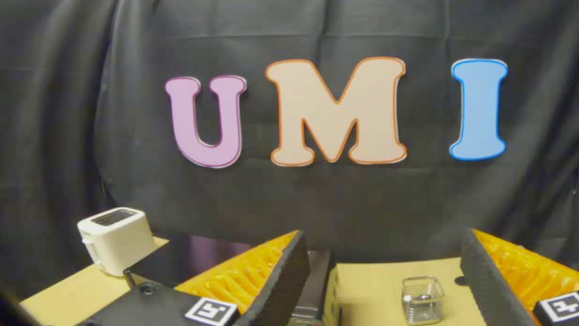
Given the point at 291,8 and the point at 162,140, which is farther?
the point at 162,140

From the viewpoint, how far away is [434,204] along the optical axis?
76.2 cm

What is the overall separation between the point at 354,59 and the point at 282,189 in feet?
1.478

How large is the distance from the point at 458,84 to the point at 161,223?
3.663 feet

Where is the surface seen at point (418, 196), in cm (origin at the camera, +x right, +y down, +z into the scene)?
(33.8, 11.1, 76.8)

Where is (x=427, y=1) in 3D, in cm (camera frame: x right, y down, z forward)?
(34.3, -49.1, 64.2)

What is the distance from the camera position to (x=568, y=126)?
606 millimetres

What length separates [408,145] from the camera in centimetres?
74.2

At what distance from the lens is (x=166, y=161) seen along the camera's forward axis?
99.3cm

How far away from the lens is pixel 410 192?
77.2 cm

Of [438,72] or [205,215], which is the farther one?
[205,215]

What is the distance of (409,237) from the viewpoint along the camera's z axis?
2.635ft

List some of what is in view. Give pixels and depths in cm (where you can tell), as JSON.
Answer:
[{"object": "white pop-up toaster", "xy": [113, 237]}, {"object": "small clear glass container", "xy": [423, 299]}, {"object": "toaster oven", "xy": [314, 317], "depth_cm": 38.7}]

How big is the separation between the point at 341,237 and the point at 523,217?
1.793 ft

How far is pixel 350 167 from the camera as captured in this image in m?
0.797

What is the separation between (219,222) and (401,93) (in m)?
0.720

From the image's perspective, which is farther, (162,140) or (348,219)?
(162,140)

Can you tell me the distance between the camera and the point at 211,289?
10.7 cm
